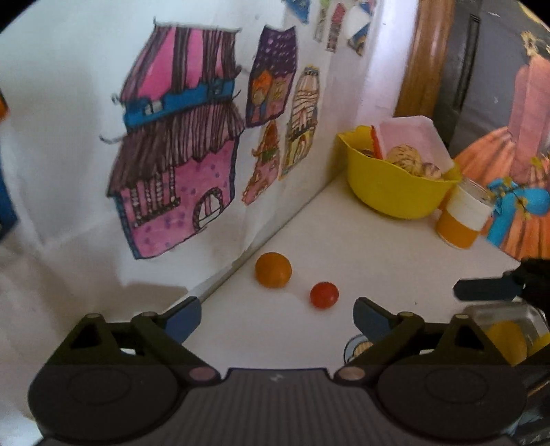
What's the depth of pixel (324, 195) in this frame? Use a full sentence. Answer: Looking through the camera, pixel (324, 195) is about 40.1 centimeters away.
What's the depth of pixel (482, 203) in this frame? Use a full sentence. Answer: Looking through the camera, pixel (482, 203) is about 29.5 centimeters away.
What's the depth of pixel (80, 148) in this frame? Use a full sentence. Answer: Looking through the camera, pixel (80, 148) is about 6.6 centimeters away.
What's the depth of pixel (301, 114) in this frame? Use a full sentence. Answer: Looking through the camera, pixel (301, 114) is about 20.8 centimeters away.
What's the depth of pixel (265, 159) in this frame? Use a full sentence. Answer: Looking through the camera, pixel (265, 159) is about 17.1 centimeters away.
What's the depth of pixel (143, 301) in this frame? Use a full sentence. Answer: Looking through the camera, pixel (143, 301) is about 12.2 centimeters away.
